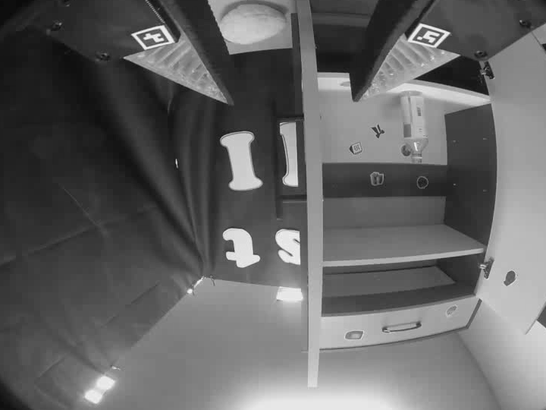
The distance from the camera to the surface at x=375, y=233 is 70.3cm.
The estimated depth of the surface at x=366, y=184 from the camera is 73.7cm.
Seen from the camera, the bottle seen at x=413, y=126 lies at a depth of 49.1cm.
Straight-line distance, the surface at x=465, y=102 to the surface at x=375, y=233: 53.6cm.
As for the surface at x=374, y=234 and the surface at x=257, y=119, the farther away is the surface at x=257, y=119.
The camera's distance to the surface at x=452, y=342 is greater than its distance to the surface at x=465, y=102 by 120.7cm.
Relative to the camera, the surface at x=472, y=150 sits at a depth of 52.7cm.
